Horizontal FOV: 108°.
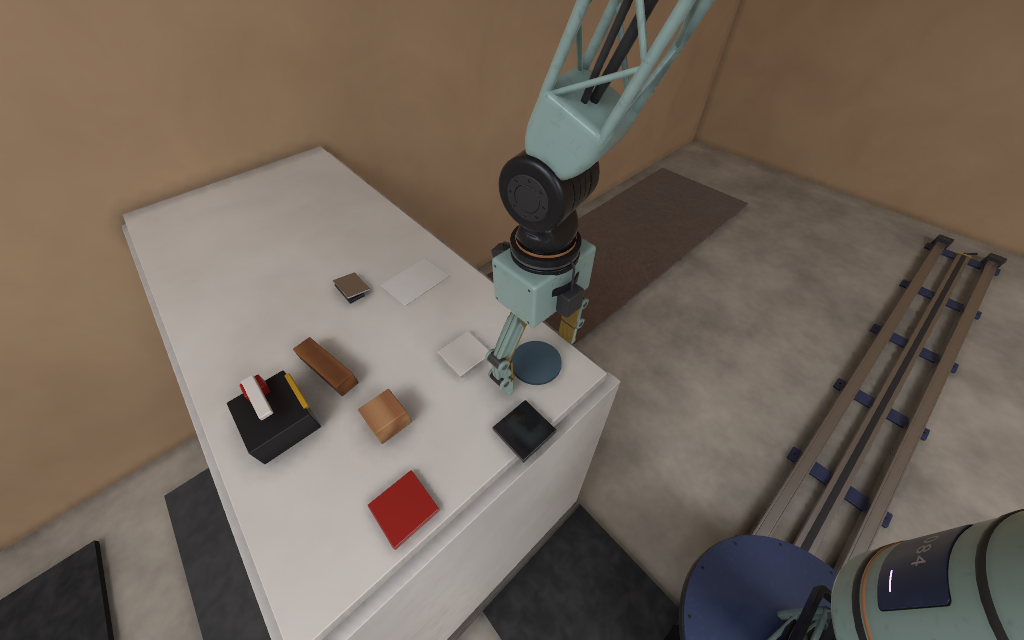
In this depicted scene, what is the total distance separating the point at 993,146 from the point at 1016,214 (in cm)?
39.9

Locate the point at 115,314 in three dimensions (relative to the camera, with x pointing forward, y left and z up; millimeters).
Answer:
(1134, 1189, 16)

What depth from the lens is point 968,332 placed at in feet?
5.85

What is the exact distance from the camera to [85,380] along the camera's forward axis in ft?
3.86

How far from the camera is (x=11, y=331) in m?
1.00

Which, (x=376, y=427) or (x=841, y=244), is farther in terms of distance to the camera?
(x=841, y=244)

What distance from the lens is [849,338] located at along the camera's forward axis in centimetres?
177.7

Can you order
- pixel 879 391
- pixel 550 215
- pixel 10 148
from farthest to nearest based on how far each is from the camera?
pixel 879 391, pixel 10 148, pixel 550 215

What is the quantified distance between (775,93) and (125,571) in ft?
13.31

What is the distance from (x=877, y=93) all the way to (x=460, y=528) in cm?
317.9

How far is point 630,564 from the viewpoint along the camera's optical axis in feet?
3.93

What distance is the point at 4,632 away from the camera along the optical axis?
1.13 metres

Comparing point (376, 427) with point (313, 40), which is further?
point (313, 40)

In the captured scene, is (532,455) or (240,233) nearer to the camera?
(532,455)

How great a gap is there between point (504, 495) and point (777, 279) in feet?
6.93

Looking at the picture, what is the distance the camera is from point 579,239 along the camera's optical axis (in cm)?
47.2

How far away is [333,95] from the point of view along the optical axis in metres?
1.20

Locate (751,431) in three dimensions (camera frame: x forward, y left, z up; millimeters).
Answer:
(1498, -949, -442)

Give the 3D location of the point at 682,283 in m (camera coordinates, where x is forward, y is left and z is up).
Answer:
(2.040, -0.920, 0.197)

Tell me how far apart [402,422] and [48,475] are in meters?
1.57

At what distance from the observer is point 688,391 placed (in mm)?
1619

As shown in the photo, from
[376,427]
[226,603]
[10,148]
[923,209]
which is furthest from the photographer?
[923,209]

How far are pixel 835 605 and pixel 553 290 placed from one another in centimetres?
69.2
